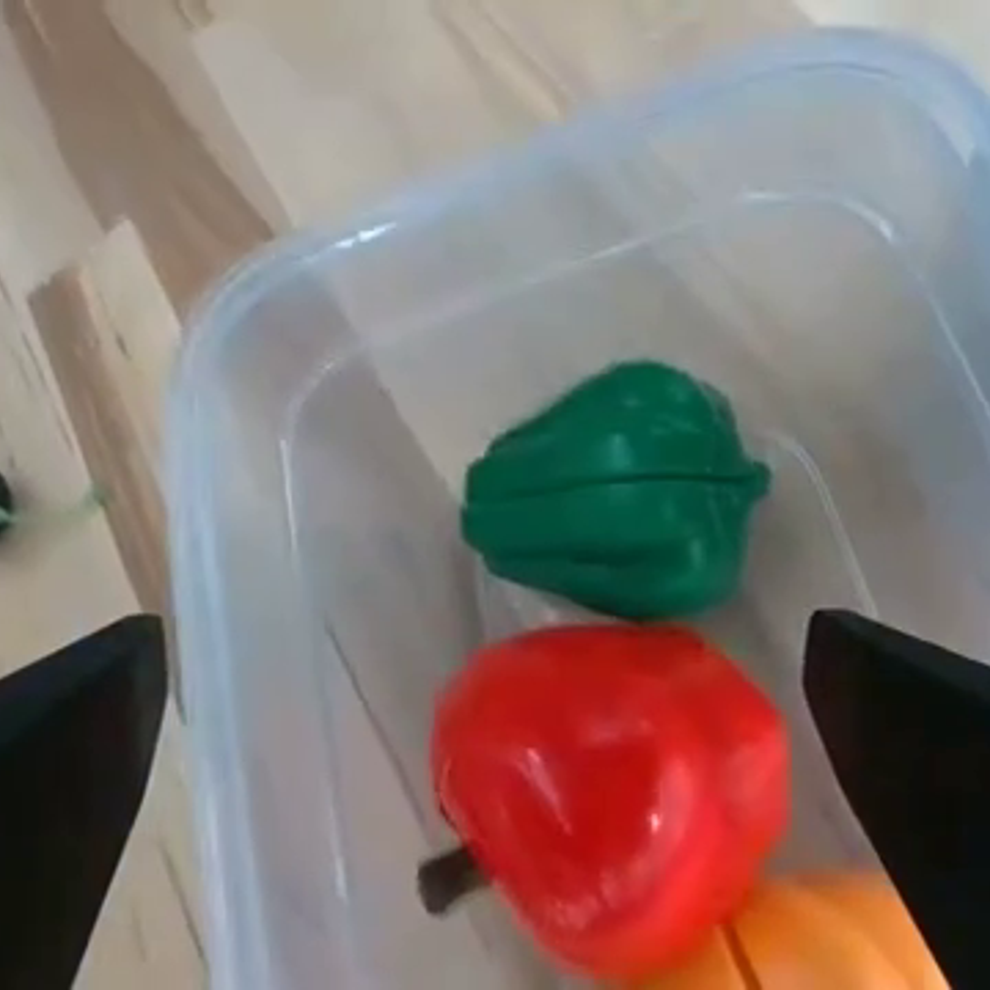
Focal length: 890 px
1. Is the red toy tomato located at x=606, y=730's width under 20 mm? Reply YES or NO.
NO
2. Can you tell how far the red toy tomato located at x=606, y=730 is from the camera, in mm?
134 mm
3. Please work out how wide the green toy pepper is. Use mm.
48 mm
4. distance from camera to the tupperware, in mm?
200 mm
